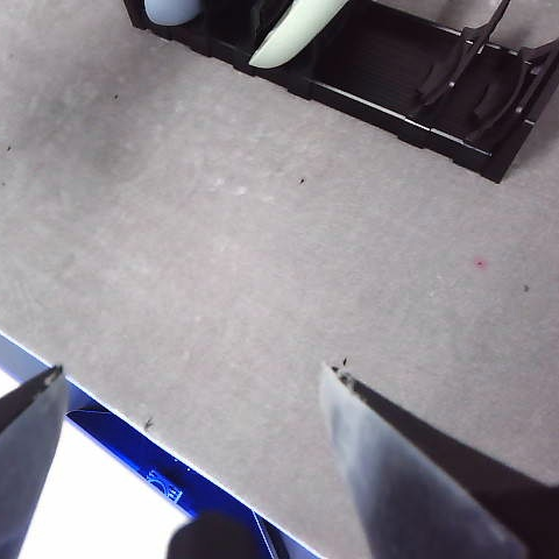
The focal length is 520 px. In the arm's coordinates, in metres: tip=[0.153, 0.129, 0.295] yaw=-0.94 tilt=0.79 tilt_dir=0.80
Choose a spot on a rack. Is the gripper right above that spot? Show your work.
Rack: at (405, 70)
Spot straight below the gripper: (261, 462)
Gap right in the image ≈ 0.141 m
Gap up in the image ≈ 0.338 m
Image right, in the arm's axes = (cos(yaw), sin(yaw)) = (cos(-0.94), sin(-0.94)) = (0.590, -0.808)
Image up, in the arm's axes = (-sin(yaw), cos(yaw)) = (0.808, 0.590)
Move = gap right × image right + gap up × image up = 0.141 × (0.590, -0.808) + 0.338 × (0.808, 0.590) = (0.356, 0.085) m
New position = tip + move = (0.153, 0.129) + (0.356, 0.085) = (0.509, 0.214) m
Length of the move = √(0.356² + 0.085²) = 0.366 m
Lined up (within 0.02 m)? 0.366 ≥ 0.02, so no
